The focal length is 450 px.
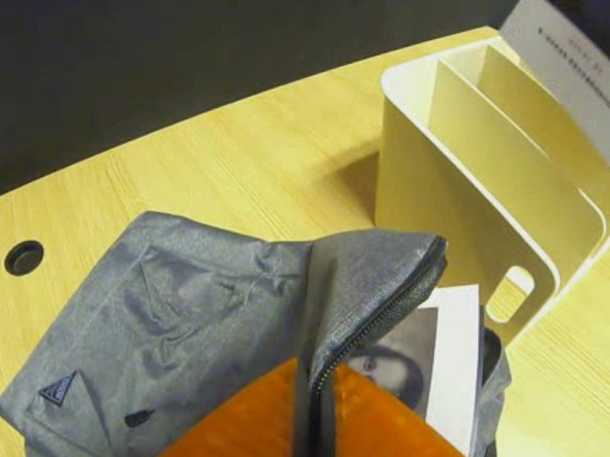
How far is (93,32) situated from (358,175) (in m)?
0.38

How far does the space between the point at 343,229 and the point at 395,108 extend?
179 mm

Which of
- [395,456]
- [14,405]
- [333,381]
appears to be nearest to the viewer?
[395,456]

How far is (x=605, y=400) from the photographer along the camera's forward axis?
13.25 inches

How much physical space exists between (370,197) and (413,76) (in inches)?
7.19

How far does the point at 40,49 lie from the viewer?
1.251ft

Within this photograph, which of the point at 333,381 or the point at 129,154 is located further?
the point at 129,154

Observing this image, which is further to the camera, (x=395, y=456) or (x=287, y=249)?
(x=287, y=249)

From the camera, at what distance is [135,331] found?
14.34 inches

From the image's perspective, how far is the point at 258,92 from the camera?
0.65m

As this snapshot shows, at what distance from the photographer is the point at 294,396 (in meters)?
0.12

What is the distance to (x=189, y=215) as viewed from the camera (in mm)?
507

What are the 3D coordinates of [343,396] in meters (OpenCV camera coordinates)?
(0.011, 0.056, 0.121)

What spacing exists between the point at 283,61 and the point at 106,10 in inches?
11.66

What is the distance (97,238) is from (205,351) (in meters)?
0.22

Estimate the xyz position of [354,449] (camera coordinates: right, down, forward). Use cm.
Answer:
(1.2, 6.1, 9.4)

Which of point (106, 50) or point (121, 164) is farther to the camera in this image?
point (121, 164)

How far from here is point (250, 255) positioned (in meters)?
0.43

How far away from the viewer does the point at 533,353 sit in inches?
14.88

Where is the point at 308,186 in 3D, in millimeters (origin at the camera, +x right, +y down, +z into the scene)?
(4, -58, 539)

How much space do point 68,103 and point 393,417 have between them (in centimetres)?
52.6

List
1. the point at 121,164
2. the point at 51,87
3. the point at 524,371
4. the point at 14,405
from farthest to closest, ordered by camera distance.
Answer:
the point at 121,164 > the point at 51,87 > the point at 524,371 > the point at 14,405

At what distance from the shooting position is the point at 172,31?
468mm
